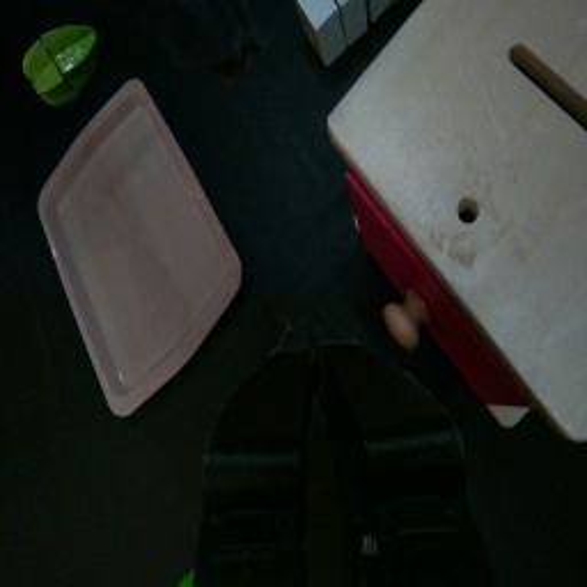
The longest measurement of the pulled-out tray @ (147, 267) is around 0.250 m.
